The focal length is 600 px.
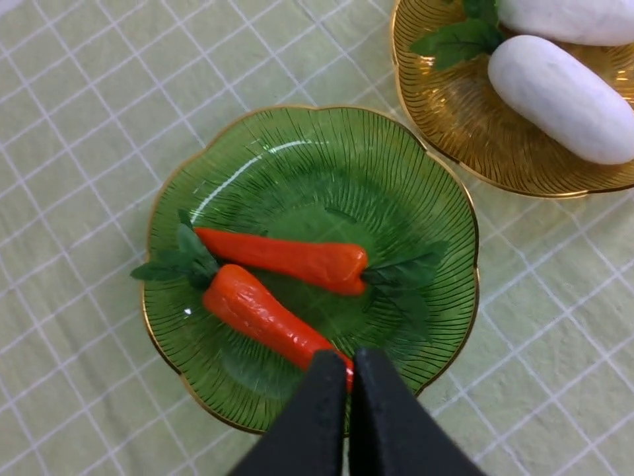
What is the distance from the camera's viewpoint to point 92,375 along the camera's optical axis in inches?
18.55

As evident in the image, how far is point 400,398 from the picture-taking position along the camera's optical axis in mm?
93

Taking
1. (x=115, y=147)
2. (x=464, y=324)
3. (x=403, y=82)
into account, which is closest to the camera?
(x=464, y=324)

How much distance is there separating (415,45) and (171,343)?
0.971 feet

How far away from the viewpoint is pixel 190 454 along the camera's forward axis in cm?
44.4

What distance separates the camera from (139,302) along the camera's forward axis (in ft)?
1.58

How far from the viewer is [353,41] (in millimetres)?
514

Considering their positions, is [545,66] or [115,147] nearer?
[545,66]

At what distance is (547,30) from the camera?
17.87 inches

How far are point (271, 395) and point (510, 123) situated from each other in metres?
0.28

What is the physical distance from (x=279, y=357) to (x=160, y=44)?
11.79 inches

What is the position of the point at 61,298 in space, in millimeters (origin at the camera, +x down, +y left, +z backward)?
(49, 207, -492)

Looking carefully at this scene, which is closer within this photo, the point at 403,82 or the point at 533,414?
the point at 533,414

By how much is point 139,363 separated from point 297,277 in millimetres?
145

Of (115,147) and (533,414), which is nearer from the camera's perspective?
(533,414)

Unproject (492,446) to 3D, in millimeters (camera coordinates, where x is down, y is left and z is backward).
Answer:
(147, -123, -415)

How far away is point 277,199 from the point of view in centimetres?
48.3

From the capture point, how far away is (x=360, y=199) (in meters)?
0.47

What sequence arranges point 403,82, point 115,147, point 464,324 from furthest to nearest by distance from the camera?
point 115,147, point 403,82, point 464,324

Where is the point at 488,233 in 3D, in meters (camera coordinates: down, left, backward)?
(-0.004, -0.131, -0.453)

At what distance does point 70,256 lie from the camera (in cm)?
50.1

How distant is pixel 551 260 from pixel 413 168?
0.12 m

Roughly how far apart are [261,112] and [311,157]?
5.2 cm
